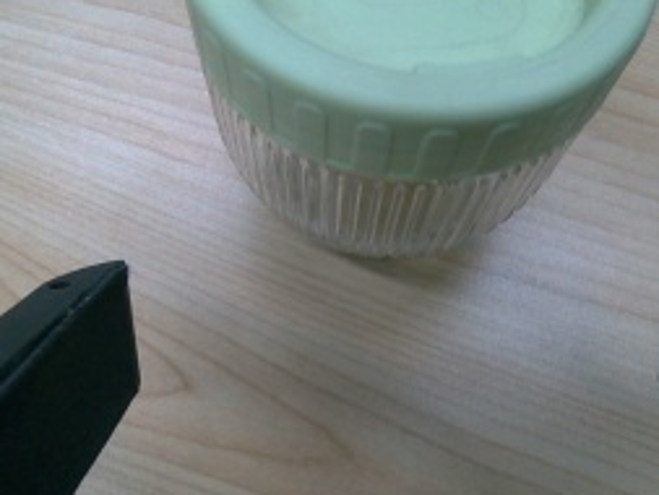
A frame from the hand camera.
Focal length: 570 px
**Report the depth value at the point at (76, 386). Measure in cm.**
roughly 7.3 centimetres

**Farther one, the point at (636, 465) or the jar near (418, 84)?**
the point at (636, 465)

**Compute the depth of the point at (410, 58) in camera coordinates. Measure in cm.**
roughly 9.2 centimetres

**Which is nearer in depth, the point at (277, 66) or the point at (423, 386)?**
the point at (277, 66)

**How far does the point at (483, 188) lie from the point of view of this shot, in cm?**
roughly 9.5 centimetres

